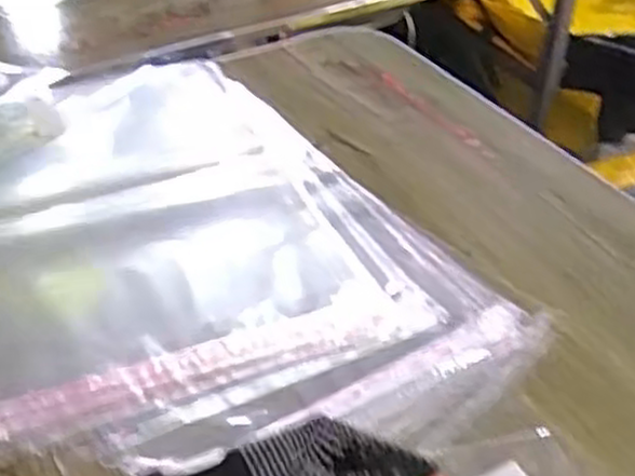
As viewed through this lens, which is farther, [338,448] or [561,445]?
[561,445]

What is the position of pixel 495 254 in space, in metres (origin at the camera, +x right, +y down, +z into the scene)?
(0.145, 0.012, 0.702)

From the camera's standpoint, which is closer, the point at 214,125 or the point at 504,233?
the point at 504,233

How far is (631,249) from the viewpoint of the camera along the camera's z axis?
0.727 metres

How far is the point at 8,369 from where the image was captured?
62.5 cm

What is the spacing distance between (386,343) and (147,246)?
21.2cm

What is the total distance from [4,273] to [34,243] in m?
0.041

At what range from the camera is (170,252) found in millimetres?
683

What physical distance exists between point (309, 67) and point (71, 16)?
1.056 feet

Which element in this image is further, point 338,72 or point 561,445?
point 338,72

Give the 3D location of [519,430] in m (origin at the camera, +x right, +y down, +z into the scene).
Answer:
(0.133, 0.127, 0.573)

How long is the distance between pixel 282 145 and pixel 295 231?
0.132 metres

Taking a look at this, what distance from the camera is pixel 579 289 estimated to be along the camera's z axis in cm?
68.3

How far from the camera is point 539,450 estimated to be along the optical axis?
56.1 centimetres

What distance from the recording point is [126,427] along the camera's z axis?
0.558 metres

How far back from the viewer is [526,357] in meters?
0.618

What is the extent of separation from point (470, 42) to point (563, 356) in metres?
1.401

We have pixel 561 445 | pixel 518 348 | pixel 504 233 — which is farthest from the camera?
pixel 504 233

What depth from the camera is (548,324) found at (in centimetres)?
63.8

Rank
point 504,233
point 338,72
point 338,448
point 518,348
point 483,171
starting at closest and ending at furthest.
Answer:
1. point 338,448
2. point 518,348
3. point 504,233
4. point 483,171
5. point 338,72

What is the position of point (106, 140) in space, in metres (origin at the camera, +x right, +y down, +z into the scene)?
(-0.209, -0.096, 0.800)

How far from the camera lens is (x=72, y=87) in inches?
34.19

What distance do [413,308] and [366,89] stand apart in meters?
0.326
